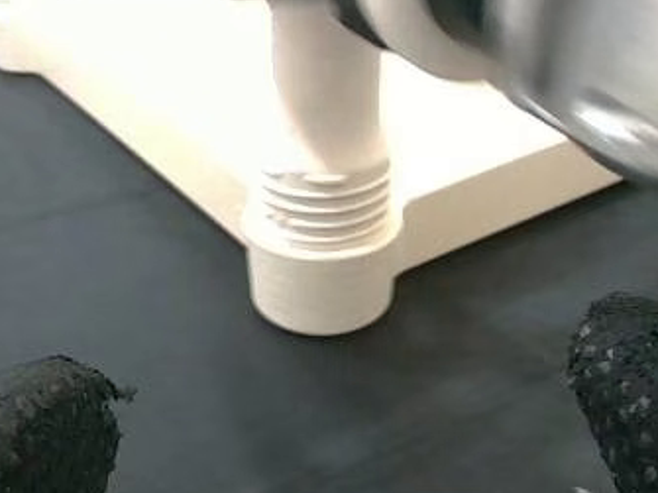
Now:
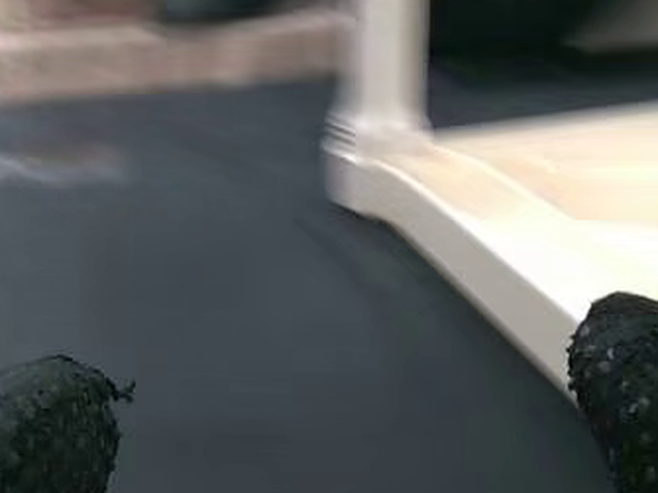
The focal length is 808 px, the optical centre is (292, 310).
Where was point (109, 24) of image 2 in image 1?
out of view
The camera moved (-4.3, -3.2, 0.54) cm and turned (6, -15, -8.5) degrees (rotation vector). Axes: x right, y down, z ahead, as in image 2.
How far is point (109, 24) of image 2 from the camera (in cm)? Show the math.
In image 1: out of view, so can't triangulate
Depth by eye ≈ 107.0 cm
